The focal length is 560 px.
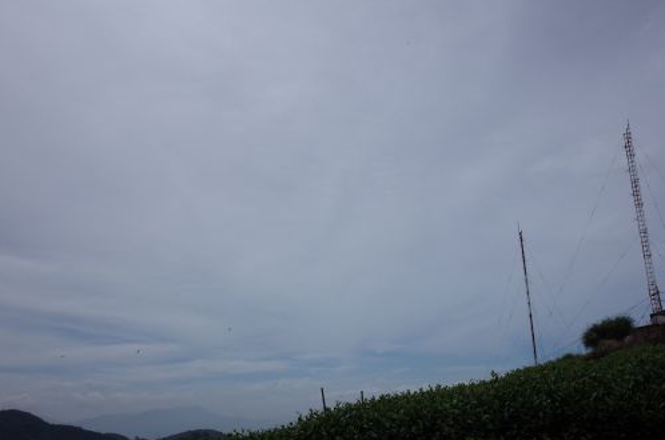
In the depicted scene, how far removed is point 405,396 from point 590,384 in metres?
3.31

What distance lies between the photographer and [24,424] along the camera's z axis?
258 ft

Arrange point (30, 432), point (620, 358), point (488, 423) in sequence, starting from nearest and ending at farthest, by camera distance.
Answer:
point (488, 423)
point (620, 358)
point (30, 432)

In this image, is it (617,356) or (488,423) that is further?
(617,356)

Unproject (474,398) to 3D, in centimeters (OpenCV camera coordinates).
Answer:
(233, 292, 893)

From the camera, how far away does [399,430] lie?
28.1 feet

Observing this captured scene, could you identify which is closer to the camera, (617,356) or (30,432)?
(617,356)

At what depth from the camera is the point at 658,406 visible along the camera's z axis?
316 inches

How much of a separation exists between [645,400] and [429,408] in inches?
128

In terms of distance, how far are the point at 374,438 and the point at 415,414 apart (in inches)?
30.4

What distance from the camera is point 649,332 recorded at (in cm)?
2495

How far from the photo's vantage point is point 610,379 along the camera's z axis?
8.80 metres

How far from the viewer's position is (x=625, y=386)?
27.6ft

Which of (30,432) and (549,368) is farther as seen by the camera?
(30,432)

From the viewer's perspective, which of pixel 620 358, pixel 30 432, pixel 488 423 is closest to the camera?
pixel 488 423

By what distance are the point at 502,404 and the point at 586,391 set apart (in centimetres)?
132

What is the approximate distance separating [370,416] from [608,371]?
165 inches

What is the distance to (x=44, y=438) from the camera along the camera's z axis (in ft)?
244

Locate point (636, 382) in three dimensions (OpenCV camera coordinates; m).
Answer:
(4.87, 2.60, 8.64)

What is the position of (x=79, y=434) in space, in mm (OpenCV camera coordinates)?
(-35214, 29916, 78370)

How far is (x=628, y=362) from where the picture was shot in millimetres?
10161

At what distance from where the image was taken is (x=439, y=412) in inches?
345

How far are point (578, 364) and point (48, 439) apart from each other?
8047 centimetres
